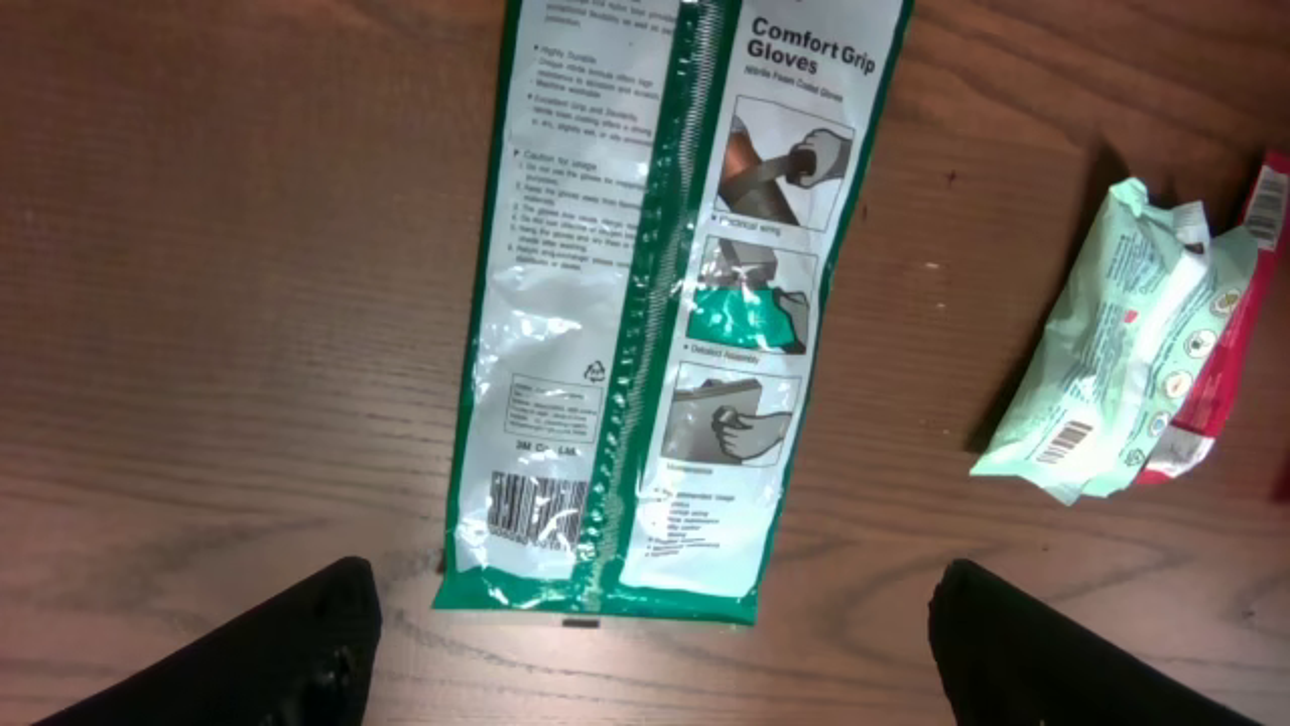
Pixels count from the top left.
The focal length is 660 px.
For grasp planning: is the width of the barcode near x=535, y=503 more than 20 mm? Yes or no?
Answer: Yes.
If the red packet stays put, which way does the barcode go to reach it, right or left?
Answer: Right.
